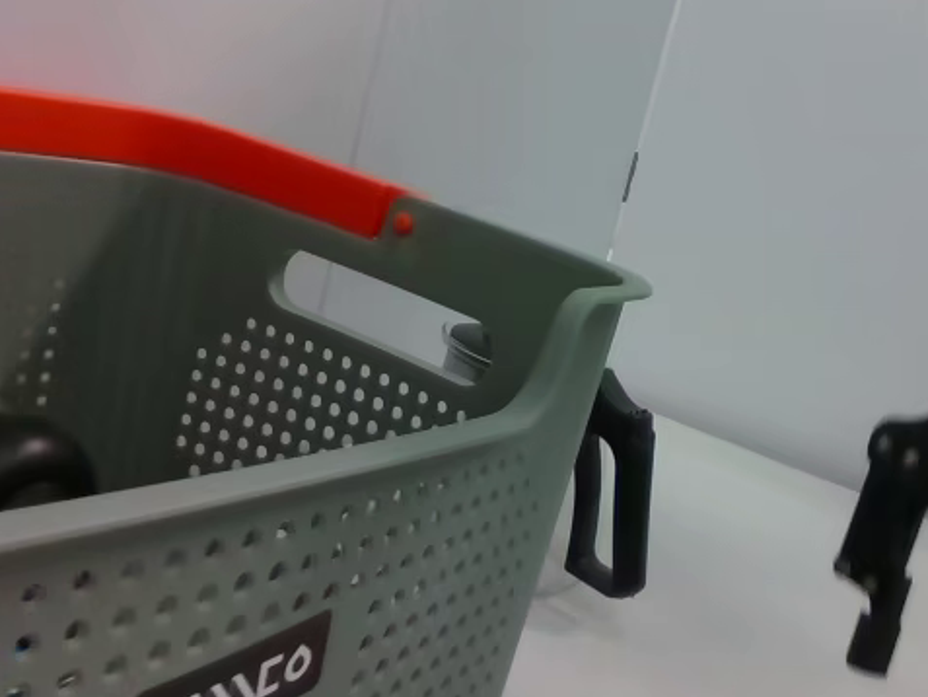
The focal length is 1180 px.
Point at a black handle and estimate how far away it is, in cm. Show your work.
Pixel: (621, 425)
Edges: (604, 594), (618, 380)
Size in pixels = √((618 − 604)² + (594 − 380)²) = 214 px
Real size ≈ 10.4 cm
Distance from the camera = focal length × real size ÷ size in pixels = 1180 × 10.4 ÷ 214 = 57.3 cm
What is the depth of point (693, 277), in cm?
99.7
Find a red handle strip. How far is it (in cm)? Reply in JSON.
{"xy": [2, 119], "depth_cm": 44.8}
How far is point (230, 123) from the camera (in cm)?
56.8
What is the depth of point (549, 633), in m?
0.564
